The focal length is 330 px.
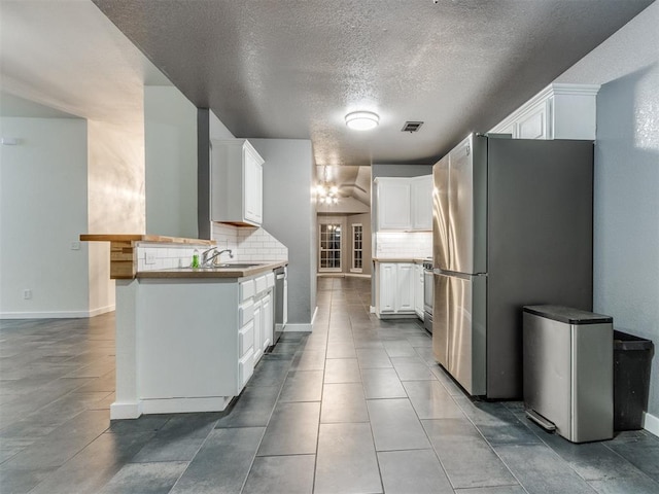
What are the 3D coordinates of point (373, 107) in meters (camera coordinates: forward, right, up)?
(3.24, 0.44, 1.39)

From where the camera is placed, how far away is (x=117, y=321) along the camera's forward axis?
205cm

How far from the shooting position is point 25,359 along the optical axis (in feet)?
10.1

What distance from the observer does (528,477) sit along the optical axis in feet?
4.89

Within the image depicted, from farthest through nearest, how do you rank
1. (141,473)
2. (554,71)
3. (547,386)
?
(554,71), (547,386), (141,473)

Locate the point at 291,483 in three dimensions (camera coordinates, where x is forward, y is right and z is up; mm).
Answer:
(1458, -168, -1059)

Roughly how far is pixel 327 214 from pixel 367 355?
31.7 ft

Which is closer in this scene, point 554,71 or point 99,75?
point 554,71

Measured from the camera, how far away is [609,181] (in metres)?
2.17

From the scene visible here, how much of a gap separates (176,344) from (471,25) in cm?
273

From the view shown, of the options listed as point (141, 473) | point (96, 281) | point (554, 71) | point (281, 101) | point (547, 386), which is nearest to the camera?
point (141, 473)

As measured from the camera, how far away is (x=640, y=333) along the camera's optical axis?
1.94m

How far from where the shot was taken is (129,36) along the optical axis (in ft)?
7.06

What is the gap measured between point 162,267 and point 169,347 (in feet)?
2.01

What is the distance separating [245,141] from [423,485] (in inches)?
124

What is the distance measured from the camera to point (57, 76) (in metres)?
3.25

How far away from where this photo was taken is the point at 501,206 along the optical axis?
7.43 feet

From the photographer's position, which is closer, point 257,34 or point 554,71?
point 257,34

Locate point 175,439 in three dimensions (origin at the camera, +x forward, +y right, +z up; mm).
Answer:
(1797, -850, -1066)

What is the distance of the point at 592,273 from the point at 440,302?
1096mm

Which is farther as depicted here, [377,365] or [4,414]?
[377,365]

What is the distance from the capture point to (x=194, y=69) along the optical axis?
2.55 m

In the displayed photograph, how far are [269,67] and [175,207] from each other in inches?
70.9
